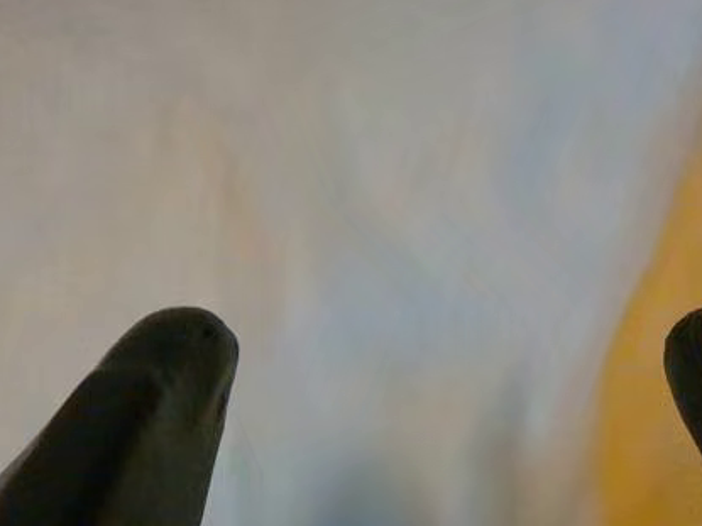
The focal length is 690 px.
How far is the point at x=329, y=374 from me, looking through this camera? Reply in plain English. The depth is 20 centimetres.
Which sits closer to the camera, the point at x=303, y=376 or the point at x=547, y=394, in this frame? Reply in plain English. It looks like the point at x=547, y=394 is nearer.
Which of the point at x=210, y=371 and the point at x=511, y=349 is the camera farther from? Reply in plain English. The point at x=511, y=349, it's more distant.
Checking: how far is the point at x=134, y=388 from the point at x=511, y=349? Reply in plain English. Just about 12 centimetres.
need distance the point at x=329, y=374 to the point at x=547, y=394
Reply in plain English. Roughly 6 centimetres in a straight line.
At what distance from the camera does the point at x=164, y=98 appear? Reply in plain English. Roughly 40 centimetres from the viewpoint.
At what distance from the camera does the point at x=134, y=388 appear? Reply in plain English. I'd say 8 centimetres.
